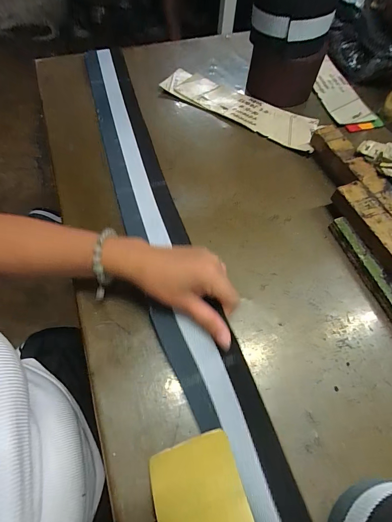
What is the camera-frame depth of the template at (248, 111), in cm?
53.7
